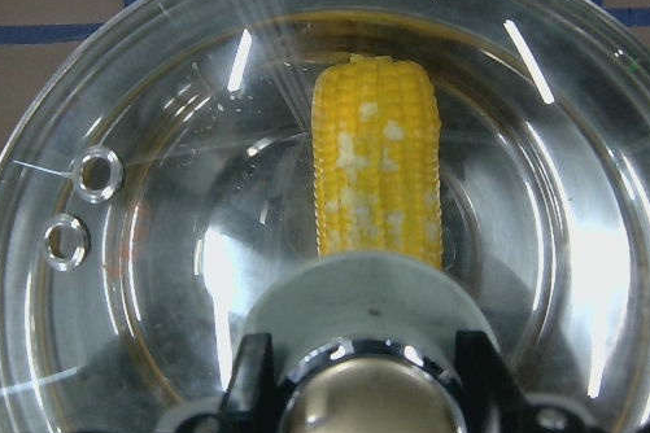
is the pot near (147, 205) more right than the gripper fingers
nope
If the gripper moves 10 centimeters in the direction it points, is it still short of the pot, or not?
nope
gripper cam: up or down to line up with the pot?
up
